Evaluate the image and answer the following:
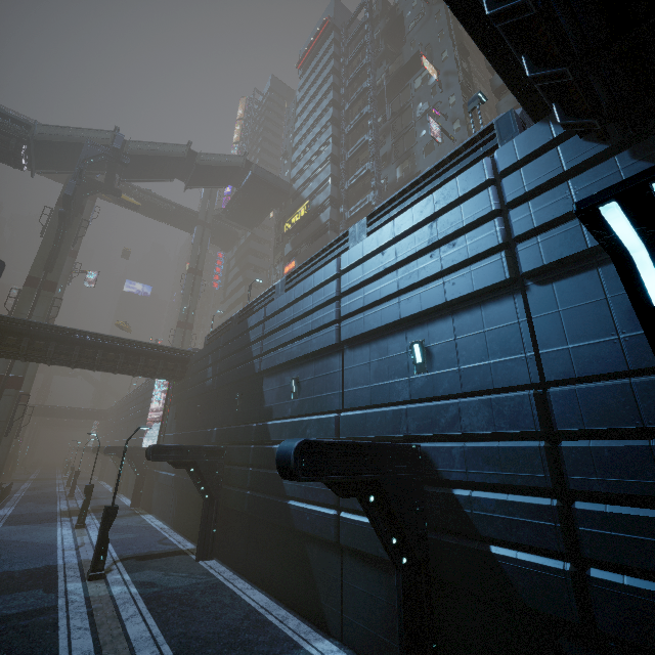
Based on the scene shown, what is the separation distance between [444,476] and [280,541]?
758 cm

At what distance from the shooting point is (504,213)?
25.7 ft

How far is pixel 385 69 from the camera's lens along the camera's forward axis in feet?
123

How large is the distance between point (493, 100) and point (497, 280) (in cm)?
4354

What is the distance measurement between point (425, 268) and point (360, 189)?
97.4 ft

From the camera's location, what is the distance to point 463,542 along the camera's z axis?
6645mm

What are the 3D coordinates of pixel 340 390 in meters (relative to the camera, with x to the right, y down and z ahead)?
(0.43, 2.13, 11.10)

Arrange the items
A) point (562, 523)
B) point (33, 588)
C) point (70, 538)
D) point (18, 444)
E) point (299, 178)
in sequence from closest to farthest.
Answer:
point (562, 523), point (33, 588), point (70, 538), point (299, 178), point (18, 444)

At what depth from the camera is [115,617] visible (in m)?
9.73

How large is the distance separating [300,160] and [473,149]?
39.8 metres

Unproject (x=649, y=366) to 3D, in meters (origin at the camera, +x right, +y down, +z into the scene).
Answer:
(5.12, 0.63, 5.21)

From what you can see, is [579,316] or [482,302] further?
[482,302]

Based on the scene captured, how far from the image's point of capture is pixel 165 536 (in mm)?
19016

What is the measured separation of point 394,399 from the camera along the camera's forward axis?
9.15 m

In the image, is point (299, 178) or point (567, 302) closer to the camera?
point (567, 302)

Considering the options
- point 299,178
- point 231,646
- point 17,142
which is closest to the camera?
point 231,646

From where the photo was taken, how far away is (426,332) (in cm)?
884

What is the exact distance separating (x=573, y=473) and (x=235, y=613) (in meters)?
10.6

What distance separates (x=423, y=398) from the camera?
852 cm

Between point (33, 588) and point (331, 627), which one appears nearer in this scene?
point (331, 627)

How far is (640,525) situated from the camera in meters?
4.74

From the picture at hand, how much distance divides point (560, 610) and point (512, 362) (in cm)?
412

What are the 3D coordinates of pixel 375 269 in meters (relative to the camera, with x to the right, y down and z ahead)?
(1.57, -1.91, 10.82)
